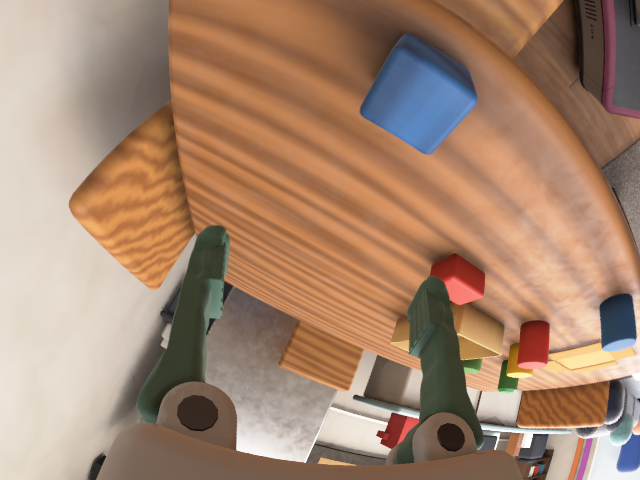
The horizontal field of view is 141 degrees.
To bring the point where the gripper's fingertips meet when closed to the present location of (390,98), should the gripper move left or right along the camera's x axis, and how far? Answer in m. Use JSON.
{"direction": "right", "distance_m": 0.034}

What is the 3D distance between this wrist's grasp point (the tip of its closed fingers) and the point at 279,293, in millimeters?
544

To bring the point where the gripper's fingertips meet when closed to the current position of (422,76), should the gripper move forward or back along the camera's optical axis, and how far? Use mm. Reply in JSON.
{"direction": "back", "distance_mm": 34}

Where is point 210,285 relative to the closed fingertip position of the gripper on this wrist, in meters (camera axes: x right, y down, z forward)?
(-0.044, -0.001, -0.044)

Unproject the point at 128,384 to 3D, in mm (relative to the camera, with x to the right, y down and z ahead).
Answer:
(-1273, 961, 1214)

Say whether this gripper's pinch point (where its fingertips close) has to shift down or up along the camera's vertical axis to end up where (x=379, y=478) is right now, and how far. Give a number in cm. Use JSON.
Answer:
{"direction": "down", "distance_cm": 2.3}

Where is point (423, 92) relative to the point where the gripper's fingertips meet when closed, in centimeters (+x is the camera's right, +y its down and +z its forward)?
(4.8, -9.1, -2.7)

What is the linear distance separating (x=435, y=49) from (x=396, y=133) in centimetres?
6.1

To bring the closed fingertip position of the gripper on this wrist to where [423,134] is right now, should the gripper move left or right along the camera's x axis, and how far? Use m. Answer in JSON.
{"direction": "right", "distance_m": 0.054}

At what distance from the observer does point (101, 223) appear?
0.26m

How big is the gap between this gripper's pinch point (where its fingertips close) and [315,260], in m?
0.28

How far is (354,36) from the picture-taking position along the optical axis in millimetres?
133

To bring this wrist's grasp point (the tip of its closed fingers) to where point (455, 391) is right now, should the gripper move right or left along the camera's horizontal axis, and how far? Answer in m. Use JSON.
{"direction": "right", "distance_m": 0.042}

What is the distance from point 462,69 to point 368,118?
0.07m

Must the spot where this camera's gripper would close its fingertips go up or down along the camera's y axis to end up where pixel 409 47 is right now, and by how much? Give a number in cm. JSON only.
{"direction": "up", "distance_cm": 11.0}

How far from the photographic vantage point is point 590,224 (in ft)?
0.49

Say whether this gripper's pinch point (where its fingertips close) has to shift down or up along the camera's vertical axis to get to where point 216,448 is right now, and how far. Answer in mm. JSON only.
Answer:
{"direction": "down", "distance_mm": 17}

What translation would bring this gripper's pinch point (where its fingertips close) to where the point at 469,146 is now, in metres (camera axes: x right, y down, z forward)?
(0.110, -0.089, 0.031)

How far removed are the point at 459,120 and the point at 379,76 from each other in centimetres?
4.7

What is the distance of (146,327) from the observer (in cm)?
126.7
